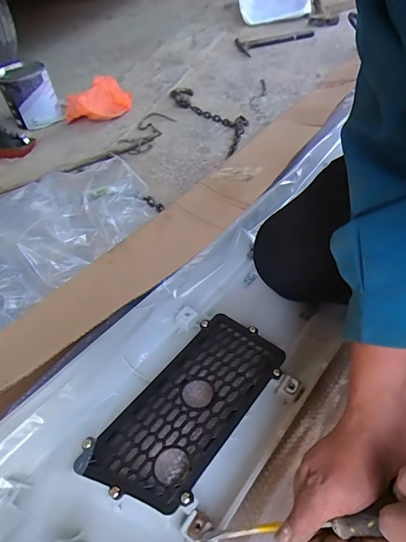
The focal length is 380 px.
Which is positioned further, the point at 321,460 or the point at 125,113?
the point at 125,113

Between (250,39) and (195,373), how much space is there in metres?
1.430

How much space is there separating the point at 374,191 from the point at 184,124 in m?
0.895

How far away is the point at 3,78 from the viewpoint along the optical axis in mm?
1169

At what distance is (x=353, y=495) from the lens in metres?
0.292

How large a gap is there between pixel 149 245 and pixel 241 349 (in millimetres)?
229

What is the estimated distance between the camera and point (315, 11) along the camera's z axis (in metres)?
1.560

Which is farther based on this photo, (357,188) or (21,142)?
(21,142)

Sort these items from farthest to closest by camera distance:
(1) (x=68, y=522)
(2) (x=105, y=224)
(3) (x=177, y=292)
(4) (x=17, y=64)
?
(4) (x=17, y=64) > (2) (x=105, y=224) > (3) (x=177, y=292) > (1) (x=68, y=522)

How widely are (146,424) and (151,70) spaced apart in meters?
1.260

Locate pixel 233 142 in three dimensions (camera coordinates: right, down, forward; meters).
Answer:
(0.084, -0.345, 1.015)

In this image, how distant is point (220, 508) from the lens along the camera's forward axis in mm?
409

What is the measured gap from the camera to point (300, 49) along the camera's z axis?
139.6 centimetres

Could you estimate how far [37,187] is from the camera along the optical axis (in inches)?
30.90

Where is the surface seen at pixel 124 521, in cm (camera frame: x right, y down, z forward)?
(-8.4, 27.1, 40.8)

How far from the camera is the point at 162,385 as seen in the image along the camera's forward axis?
49.0 centimetres

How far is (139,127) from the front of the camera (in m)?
1.100

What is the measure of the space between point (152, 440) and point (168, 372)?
0.294 feet

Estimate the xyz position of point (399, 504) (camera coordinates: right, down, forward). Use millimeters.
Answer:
(130, 155, 248)

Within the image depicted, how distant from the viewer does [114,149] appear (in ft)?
3.354

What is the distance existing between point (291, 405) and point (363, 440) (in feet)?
0.593

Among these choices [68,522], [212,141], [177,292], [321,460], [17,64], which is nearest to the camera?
[321,460]
